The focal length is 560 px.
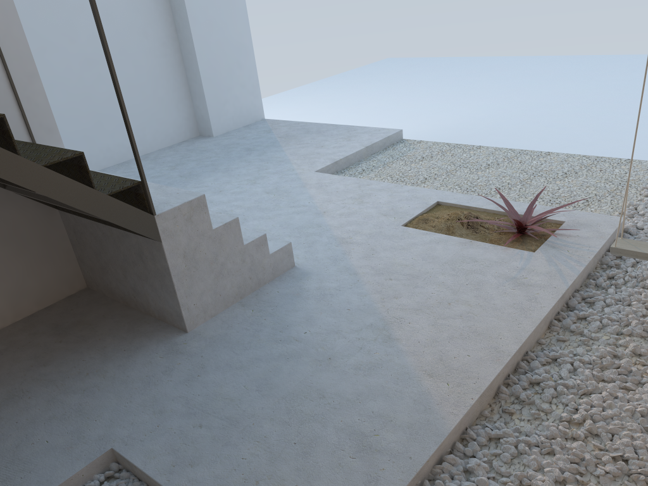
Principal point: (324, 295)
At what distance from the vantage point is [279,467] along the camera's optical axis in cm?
227

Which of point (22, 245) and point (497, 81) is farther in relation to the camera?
point (497, 81)

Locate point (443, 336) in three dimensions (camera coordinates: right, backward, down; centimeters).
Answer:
(63, -292, 22)

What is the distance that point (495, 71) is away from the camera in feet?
42.8

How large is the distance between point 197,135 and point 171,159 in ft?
3.49

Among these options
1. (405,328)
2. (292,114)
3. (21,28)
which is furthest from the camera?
(292,114)

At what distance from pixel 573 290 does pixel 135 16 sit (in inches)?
230

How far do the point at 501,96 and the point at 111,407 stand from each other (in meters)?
10.2

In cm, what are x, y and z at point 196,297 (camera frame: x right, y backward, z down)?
(-74, -323, 1)

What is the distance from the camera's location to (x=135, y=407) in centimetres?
271

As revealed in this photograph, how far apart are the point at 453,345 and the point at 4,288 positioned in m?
2.76

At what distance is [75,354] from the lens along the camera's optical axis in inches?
125

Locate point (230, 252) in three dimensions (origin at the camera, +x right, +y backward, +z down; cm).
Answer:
(-56, -335, -26)

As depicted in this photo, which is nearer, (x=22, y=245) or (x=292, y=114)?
(x=22, y=245)

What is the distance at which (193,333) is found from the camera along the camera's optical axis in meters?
3.24

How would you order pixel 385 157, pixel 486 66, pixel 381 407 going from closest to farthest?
pixel 381 407, pixel 385 157, pixel 486 66

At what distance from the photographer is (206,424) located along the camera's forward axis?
254 centimetres

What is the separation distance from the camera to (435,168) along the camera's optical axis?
5605 millimetres

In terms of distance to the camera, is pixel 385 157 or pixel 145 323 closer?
pixel 145 323

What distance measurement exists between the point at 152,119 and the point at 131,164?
29.2 inches

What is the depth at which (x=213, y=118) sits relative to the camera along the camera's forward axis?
734 cm

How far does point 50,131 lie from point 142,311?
1.26 metres

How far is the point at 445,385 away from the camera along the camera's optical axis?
2587mm
